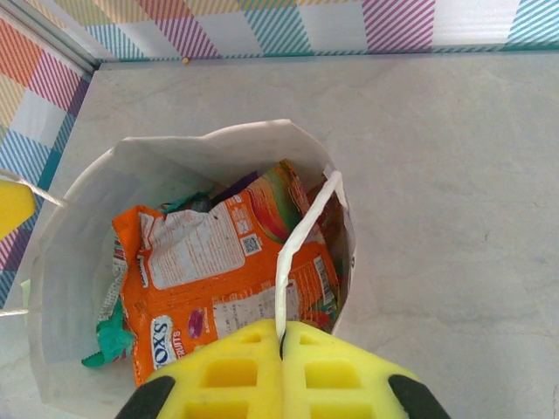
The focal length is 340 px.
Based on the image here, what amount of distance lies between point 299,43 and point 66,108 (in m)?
0.533

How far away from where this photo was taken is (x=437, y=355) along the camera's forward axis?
365 mm

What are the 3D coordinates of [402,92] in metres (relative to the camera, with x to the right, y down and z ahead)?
(0.172, -0.160, 0.463)

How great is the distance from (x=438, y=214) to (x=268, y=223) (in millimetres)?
276

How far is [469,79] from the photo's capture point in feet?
1.430

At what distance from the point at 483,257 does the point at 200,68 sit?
1.745ft

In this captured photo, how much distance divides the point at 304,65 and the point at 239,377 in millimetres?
535

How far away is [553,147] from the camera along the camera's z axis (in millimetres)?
381

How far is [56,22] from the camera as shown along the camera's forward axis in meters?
0.652

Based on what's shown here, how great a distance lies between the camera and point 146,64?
681 millimetres

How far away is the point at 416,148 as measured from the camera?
0.435 m

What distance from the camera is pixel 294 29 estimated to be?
0.511 m

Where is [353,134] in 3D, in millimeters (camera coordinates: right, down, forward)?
(107, -104, 472)

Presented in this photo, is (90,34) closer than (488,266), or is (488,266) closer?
(488,266)

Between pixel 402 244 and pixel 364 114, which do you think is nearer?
pixel 402 244

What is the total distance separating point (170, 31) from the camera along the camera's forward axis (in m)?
0.591

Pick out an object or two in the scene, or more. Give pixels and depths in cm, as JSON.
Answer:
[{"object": "multicoloured packet", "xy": [275, 198], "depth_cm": 21.4}, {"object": "large orange packet", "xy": [210, 280], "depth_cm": 21.0}]

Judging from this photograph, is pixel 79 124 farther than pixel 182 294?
Yes
